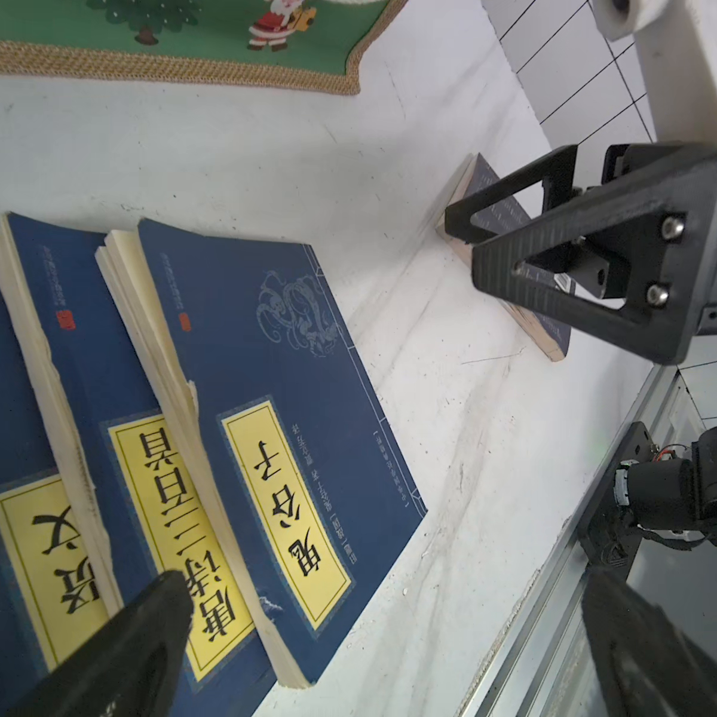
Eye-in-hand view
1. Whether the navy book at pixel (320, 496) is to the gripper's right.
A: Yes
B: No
B
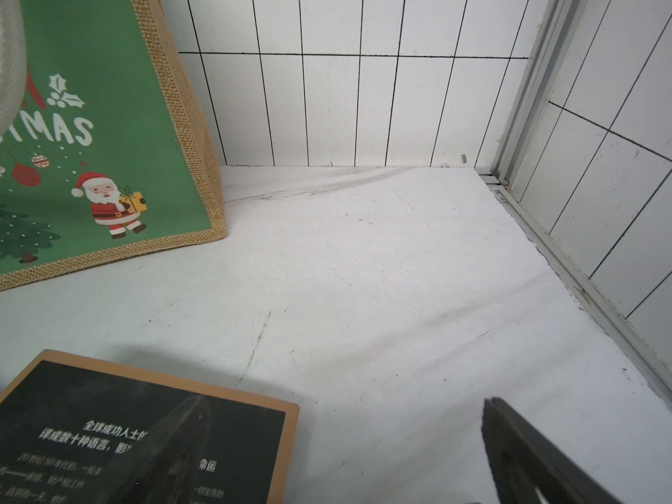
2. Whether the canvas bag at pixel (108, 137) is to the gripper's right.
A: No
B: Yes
A
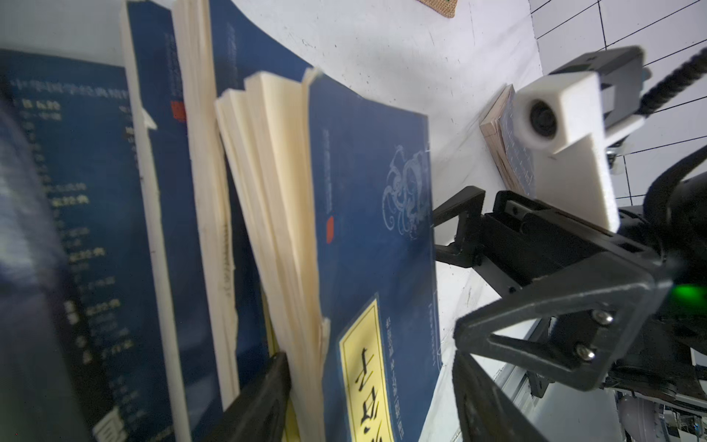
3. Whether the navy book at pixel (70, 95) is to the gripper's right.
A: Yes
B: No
B
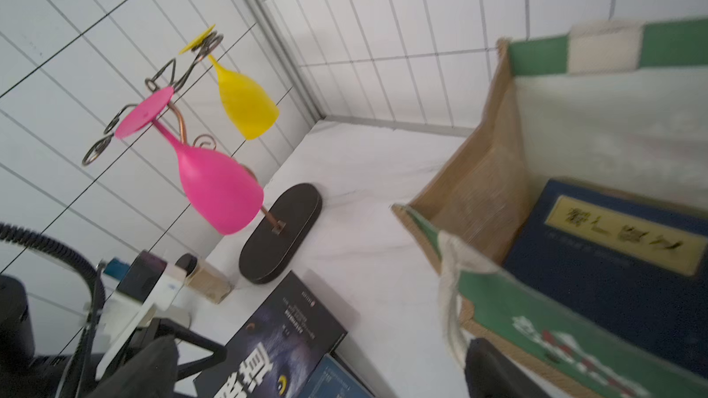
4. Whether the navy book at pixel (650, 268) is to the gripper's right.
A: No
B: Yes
B
